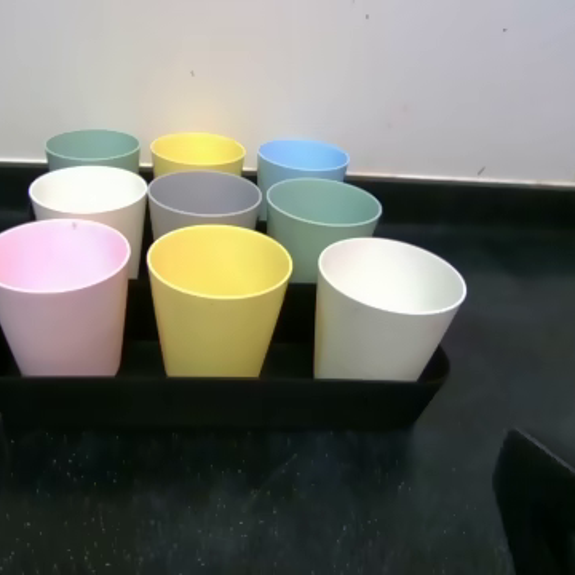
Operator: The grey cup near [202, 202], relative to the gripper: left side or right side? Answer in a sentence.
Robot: With respect to the fingers, the grey cup near [202, 202] is located on the left.
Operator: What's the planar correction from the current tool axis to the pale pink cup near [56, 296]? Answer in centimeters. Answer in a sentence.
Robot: It's 8.5 centimeters left and 3.4 centimeters down in the gripper's frame.
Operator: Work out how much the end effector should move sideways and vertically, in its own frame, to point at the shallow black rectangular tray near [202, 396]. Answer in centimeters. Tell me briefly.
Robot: Shift 2.1 centimeters left and 9.6 centimeters down.
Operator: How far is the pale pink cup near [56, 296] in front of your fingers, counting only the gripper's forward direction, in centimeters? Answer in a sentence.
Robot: The forward offset of the pale pink cup near [56, 296] from the gripper's fingertips along the gripper's axis is 13.4 centimeters.
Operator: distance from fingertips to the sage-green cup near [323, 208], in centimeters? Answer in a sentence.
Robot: The sage-green cup near [323, 208] lies roughly 29.3 centimeters from the fingertips.
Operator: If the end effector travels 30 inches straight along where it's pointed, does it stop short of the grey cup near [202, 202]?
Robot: No
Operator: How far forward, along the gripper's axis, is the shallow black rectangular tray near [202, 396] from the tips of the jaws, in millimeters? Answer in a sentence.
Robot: The approach-axis offset between the TCP and the shallow black rectangular tray near [202, 396] is 144 millimeters.
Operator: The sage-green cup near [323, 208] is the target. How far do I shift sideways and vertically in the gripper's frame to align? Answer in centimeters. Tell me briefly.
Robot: The gripper should go 5.2 centimeters right and 3.9 centimeters down.
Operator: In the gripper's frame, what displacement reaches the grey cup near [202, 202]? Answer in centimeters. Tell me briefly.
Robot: You'd move 3.4 centimeters left, 3.6 centimeters down and 28.5 centimeters forward.
